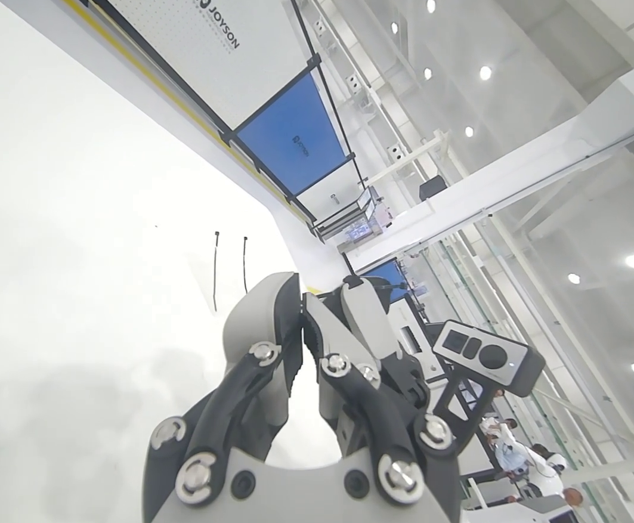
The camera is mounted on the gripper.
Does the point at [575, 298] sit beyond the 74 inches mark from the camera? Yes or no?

yes

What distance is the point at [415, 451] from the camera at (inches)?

2.6 inches

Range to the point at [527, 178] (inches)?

120.9 inches

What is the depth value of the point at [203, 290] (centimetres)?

32.5 centimetres

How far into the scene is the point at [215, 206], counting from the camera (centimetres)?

46.5 centimetres

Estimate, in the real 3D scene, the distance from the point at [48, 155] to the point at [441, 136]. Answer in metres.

5.193 metres

